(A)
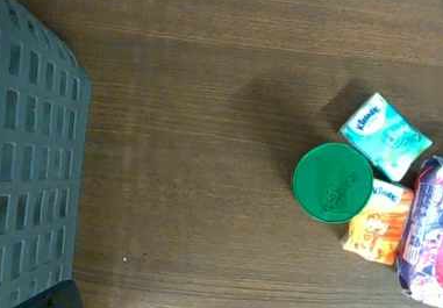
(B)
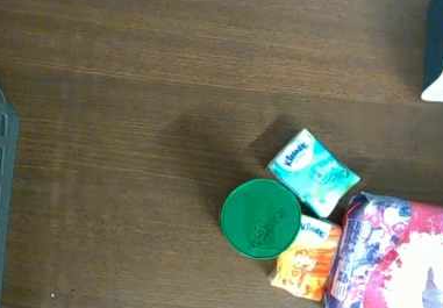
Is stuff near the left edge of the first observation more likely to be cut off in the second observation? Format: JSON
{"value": "yes"}
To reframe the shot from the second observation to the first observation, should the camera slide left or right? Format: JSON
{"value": "left"}
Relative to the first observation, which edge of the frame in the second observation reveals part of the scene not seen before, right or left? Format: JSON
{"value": "right"}
